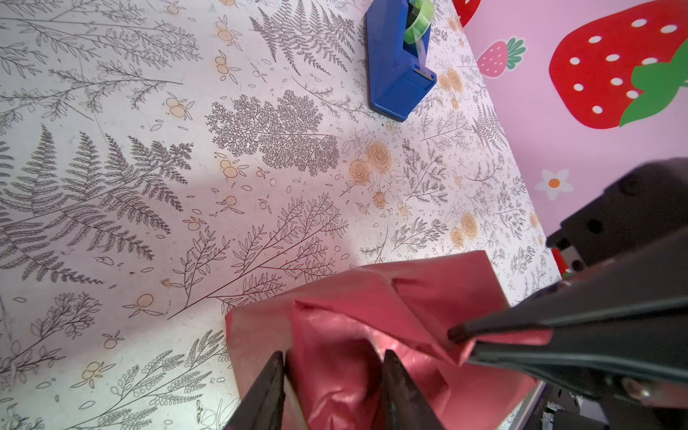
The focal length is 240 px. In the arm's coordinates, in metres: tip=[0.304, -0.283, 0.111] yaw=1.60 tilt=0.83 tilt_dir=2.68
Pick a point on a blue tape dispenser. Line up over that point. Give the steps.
Blue tape dispenser: at (397, 20)
Where the gripper would land: (331, 365)
Offset right in the picture ≈ 0.124 m
Offset up in the picture ≈ 0.317 m
Picture right, in the arm's axes = (cos(yaw), sin(yaw)) = (cos(1.60), sin(1.60)) = (-0.029, 1.000)
Picture up, in the arm's axes = (-sin(yaw), cos(yaw)) = (-1.000, -0.029)
Move = offset right × picture right + offset up × picture up = 0.124 × (-0.029, 1.000) + 0.317 × (-1.000, -0.029) = (-0.321, 0.115) m
Target = tip + move = (0.304, -0.283) + (-0.321, 0.115) = (-0.017, -0.168) m
Distance to move = √((-0.321)² + 0.115²) = 0.341 m
Lined up before the move (within 0.02 m)? 0.341 ≥ 0.02, so no
